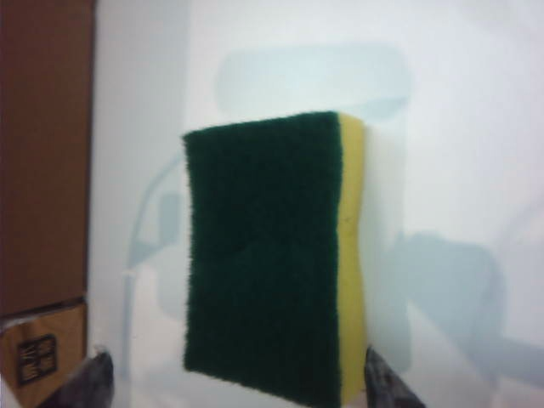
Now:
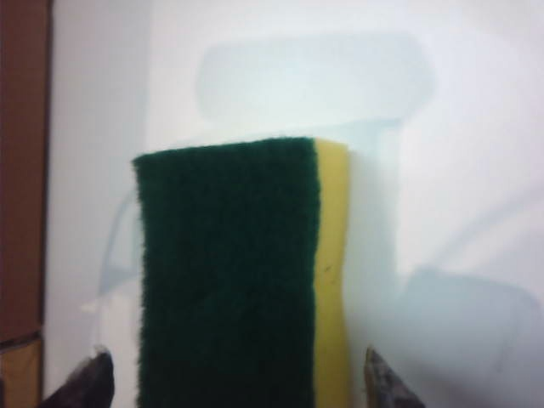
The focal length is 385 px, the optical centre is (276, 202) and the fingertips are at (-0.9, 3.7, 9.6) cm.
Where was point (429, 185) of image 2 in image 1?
[432, 151]
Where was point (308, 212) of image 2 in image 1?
[332, 172]
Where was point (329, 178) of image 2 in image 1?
[350, 145]
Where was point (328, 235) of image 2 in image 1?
[349, 190]
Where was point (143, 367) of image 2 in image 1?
[191, 308]
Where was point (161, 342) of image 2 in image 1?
[204, 288]
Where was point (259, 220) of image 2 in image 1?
[292, 180]
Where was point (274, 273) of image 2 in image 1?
[304, 223]
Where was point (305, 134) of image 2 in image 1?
[330, 109]
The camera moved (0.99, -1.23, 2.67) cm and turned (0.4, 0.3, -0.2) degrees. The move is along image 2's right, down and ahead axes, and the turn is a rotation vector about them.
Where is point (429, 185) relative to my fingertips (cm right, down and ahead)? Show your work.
Same point in image 1: (432, 151)
Lens distortion: small
With the camera's turn undone = (432, 151) rotated by (-0.4, -0.3, 0.2) degrees = (430, 154)
Parallax in y = 154 - 185 = -31 px
Pixels from centre = 154 - 202 = -48 px
Depth = (focal length × move down - pixels from centre × move ahead) / parallax = (385 × (-1.23) - (-48) × 2.67) / (-31) = (-473.55 - (-128.16)) / (-31) = -345.39 / (-31) = 11.1 cm
Right of the camera = (x - centre x) × depth / focal length = (429 - 276) × 11.1 / 385 = 4.4 cm
Down from the camera = (y - centre y) × depth / focal length = (185 - 202) × 11.1 / 385 = -0.5 cm
From the fingertips = (right, down, depth) - fingertips = (4.4, -0.5, 11.1) - (-0.9, 3.7, 9.6) = (5.3, -4.2, 1.5) cm
If I closed now, would that point be between the fingertips? no
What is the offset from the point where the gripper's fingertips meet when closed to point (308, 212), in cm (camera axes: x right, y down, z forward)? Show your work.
Same point in image 1: (332, 172)
Lens distortion: small
With the camera's turn undone = (332, 172) rotated by (-0.4, -0.3, 0.2) degrees = (330, 175)
Parallax in y = 175 - 212 = -37 px
Pixels from centre = 175 - 202 = -27 px
Depth = (focal length × move down - pixels from centre × move ahead) / parallax = (385 × (-1.23) - (-27) × 2.67) / (-37) = (-473.55 - (-72.09)) / (-37) = -401.46 / (-37) = 10.9 cm
Right of the camera = (x - centre x) × depth / focal length = (308 - 276) × 10.9 / 385 = 0.9 cm
Down from the camera = (y - centre y) × depth / focal length = (212 - 202) × 10.9 / 385 = 0.3 cm
From the fingertips = (right, down, depth) - fingertips = (0.9, 0.3, 10.9) - (-0.9, 3.7, 9.6) = (1.8, -3.4, 1.3) cm
If I closed now, would that point be between the fingertips? no
